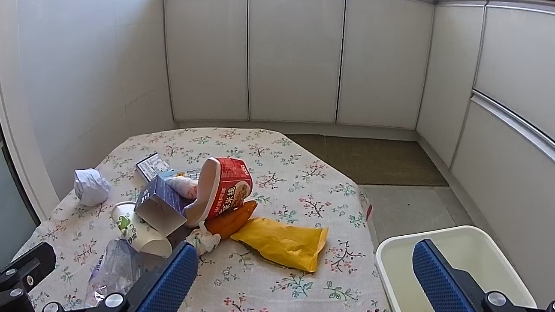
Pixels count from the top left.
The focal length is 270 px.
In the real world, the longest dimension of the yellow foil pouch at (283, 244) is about 12.4cm.
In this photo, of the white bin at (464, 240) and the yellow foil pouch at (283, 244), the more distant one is the white bin.
